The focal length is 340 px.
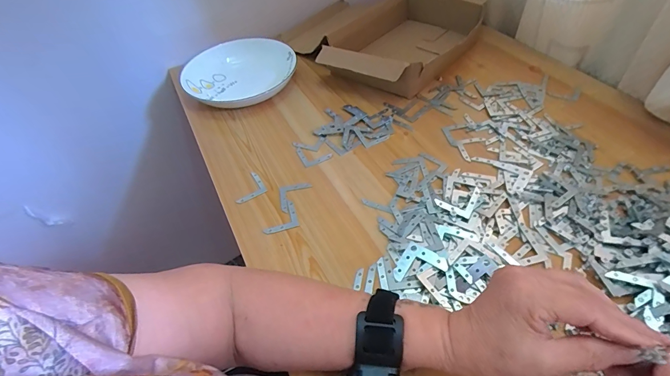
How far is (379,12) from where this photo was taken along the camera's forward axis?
71.4cm

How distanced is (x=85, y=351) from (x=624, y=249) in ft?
1.482

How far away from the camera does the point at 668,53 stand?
44.6cm

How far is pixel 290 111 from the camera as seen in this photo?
57.2 cm

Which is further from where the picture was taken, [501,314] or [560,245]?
[560,245]

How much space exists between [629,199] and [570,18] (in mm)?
348

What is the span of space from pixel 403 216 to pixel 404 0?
575 millimetres

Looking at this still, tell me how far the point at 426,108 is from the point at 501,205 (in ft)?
0.708

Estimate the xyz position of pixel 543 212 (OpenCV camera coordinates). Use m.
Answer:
(0.240, 0.028, 0.389)

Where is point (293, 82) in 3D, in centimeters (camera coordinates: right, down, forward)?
(-7.4, -18.9, 60.9)

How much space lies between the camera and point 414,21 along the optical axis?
771 millimetres

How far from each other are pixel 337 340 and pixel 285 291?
0.193 ft

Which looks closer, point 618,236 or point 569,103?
point 618,236

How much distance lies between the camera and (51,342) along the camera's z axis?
0.499 feet

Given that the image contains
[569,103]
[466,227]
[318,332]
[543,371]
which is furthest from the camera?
[569,103]

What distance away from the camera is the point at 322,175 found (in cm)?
46.5

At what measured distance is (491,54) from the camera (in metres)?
0.651

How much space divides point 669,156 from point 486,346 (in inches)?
16.44

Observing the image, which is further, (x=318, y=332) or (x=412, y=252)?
(x=412, y=252)

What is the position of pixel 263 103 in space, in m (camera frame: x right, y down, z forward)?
(-0.120, -0.141, 0.567)

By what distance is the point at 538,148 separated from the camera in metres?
0.459

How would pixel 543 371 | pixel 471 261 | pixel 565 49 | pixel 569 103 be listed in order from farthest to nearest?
pixel 565 49 → pixel 569 103 → pixel 471 261 → pixel 543 371

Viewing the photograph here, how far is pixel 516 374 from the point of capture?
8.60 inches
